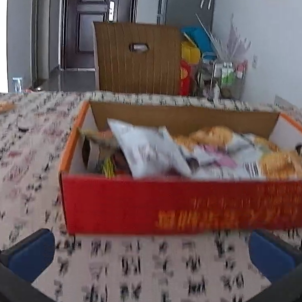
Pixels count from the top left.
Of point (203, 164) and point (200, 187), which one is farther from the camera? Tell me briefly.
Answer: Probably point (203, 164).
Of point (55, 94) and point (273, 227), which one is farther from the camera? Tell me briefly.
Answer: Probably point (55, 94).
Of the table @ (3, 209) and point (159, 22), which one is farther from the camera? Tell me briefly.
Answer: Probably point (159, 22).
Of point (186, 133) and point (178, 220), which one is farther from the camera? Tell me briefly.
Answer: Probably point (186, 133).
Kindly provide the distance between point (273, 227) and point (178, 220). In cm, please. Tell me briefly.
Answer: I'd say 10.8 cm.
